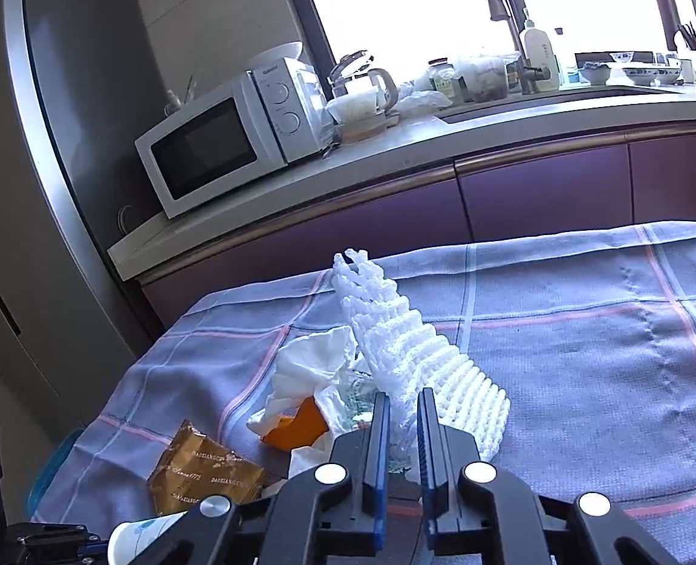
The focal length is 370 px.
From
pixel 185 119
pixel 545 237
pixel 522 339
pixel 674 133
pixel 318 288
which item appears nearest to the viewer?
pixel 522 339

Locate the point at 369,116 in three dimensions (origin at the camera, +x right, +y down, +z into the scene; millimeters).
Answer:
(43, -406, 846)

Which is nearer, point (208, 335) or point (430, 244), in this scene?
point (208, 335)

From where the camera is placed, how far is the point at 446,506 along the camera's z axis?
2.56 inches

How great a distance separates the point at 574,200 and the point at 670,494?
589 mm

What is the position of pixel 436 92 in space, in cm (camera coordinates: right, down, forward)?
(24.0, -56.1, 96.5)

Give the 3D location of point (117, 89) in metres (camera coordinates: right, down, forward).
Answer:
(-0.699, -0.576, 0.834)

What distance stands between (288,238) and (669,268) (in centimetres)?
59.0

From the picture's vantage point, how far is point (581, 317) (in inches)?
8.68

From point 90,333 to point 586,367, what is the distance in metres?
0.955

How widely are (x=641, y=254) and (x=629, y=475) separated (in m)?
0.201

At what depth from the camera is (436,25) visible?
0.988 metres

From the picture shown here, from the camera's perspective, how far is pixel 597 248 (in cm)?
26.5

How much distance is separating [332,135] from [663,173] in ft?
2.519

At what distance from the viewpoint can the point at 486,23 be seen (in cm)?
95.5

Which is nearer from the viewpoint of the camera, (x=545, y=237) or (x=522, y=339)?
(x=522, y=339)

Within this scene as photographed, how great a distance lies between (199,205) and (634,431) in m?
0.986

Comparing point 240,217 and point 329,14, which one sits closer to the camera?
point 240,217

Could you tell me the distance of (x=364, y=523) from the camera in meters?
0.064

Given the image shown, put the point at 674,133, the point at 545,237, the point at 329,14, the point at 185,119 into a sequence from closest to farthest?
the point at 545,237, the point at 674,133, the point at 185,119, the point at 329,14

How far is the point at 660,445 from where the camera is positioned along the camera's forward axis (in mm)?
120

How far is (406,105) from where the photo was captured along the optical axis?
39.01 inches

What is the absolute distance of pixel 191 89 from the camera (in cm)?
94.0
